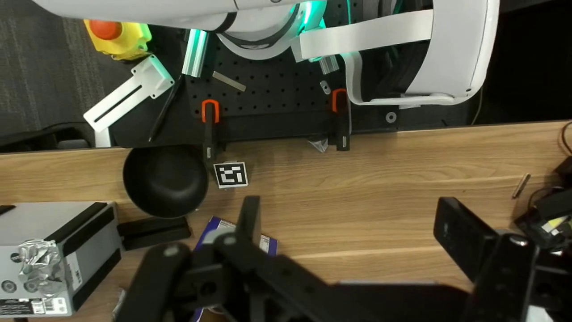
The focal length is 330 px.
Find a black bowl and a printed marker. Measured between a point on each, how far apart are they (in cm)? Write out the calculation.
Black bowl: pixel (166, 184), depth ≈ 72.9 cm
Printed marker: pixel (231, 175), depth ≈ 71.8 cm
Difference in the image plane ≈ 14.9 cm
Depth difference = 72.9 - 71.8 = 1.1 cm
Distance = sqrt(difference in the image plane^2 + depth difference^2) = sqrt(14.9^2 + 1.1^2) = 14.9 cm
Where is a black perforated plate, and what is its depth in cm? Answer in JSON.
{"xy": [277, 89], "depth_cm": 58.1}
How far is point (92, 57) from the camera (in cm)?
132.7
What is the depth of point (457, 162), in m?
0.727
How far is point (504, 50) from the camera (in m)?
1.283
